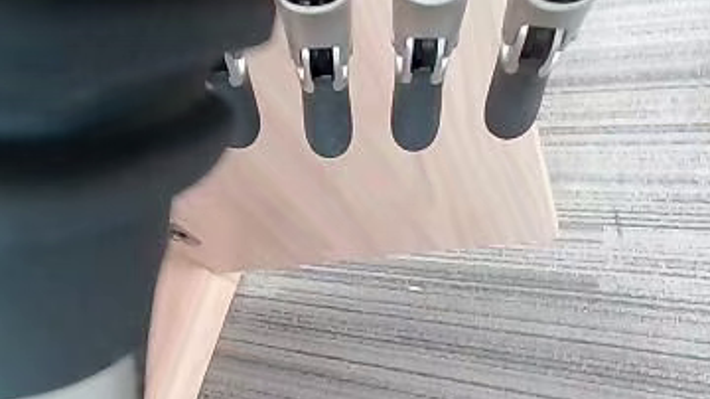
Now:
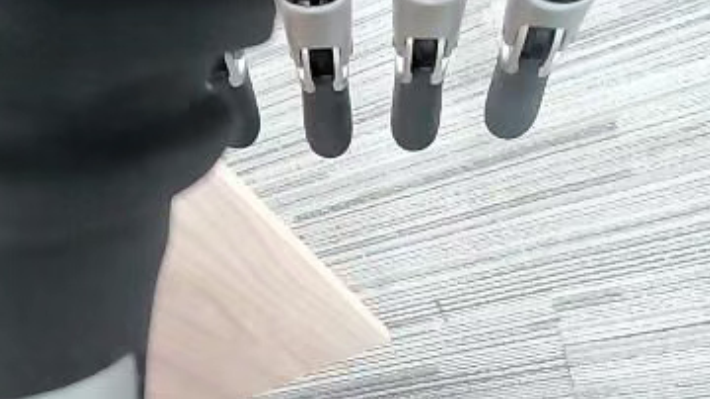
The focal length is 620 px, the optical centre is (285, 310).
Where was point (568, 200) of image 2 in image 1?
out of view
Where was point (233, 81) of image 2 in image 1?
on the gripper
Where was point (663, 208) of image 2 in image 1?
out of view
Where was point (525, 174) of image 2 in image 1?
out of view
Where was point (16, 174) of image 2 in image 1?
on the gripper
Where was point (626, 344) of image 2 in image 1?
out of view
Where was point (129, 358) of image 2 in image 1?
on the gripper
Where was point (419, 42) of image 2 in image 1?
on the gripper
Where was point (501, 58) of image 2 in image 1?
on the gripper
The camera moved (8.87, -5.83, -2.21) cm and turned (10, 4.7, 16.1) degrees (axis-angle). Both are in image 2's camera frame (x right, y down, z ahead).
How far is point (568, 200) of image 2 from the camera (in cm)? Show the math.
In image 1: out of view, so can't triangulate
Estimated depth ≈ 65.7 cm
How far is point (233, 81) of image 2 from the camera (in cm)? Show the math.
In image 1: it moves with the camera, so can't triangulate
Estimated depth ≈ 16.2 cm
